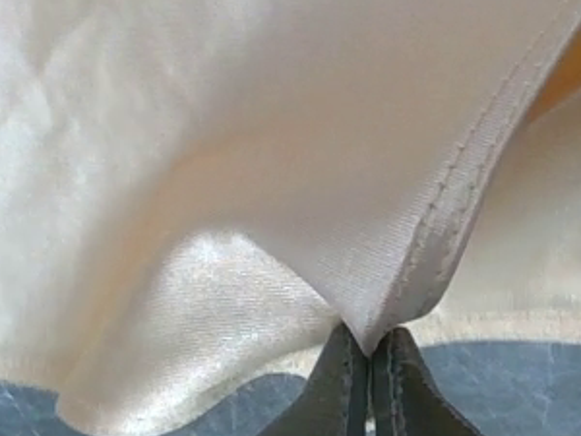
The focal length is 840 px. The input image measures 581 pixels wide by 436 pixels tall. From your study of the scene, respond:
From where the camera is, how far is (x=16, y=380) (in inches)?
11.14

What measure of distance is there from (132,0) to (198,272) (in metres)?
0.071

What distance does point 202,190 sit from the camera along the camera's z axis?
0.214 m

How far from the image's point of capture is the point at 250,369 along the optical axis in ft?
0.740

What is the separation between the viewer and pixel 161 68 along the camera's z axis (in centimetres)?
22.2

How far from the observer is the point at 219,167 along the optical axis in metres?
0.213

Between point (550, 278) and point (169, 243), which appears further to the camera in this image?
point (169, 243)

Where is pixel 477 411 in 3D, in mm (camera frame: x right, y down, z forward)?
(48, 50, 208)

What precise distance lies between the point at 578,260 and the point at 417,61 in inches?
2.23

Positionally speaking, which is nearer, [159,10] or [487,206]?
[487,206]

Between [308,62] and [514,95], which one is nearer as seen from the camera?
[514,95]

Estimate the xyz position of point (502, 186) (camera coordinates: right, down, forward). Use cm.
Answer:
(4.7, -0.7, 18.2)

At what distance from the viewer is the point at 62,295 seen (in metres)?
0.262

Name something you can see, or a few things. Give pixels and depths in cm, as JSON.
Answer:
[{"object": "cloth", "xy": [150, 74], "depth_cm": 22.4}]

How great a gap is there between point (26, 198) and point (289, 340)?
10.1cm

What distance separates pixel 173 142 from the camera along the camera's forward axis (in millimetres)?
227

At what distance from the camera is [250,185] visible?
19.8 cm

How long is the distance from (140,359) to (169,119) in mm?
67
